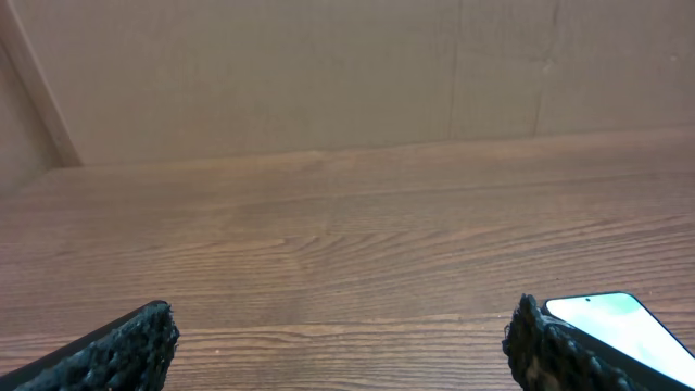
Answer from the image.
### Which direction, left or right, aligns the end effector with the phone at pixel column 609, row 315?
right

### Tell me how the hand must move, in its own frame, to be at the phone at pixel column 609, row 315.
0.203 m to the right; 0.130 m down; 0.132 m forward

